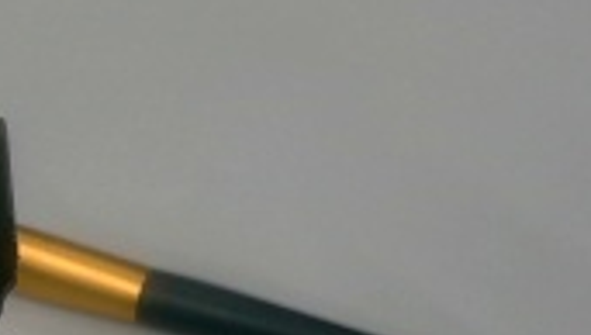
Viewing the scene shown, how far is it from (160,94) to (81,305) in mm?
104

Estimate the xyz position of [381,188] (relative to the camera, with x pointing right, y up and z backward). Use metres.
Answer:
(0.030, -0.007, -0.271)

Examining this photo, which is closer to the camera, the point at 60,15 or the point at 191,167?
the point at 191,167

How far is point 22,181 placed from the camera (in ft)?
0.859

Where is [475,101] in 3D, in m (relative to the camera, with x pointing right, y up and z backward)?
(0.072, 0.027, -0.306)

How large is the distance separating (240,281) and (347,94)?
100 mm

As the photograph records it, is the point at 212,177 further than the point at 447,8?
No

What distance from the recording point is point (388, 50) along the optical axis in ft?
1.072

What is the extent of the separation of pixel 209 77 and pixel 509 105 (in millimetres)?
122

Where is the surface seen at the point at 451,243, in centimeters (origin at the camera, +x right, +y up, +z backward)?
(5.1, -2.5, -25.6)

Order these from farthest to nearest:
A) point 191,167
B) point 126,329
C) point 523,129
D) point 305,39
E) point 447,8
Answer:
1. point 447,8
2. point 305,39
3. point 523,129
4. point 191,167
5. point 126,329

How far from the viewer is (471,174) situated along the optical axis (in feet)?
0.912

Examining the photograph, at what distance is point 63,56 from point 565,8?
230 millimetres

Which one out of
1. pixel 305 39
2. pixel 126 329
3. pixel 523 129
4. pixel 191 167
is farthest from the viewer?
pixel 305 39

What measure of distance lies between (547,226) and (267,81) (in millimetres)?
120

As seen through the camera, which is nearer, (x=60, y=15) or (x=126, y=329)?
(x=126, y=329)

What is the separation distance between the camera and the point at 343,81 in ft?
1.018

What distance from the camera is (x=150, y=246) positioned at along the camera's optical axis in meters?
0.246

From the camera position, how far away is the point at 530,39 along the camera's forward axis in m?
0.338

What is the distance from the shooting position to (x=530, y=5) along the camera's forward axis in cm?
35.6

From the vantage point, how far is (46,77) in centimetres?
30.0

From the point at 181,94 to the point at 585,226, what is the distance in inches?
6.17

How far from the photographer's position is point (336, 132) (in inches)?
11.36
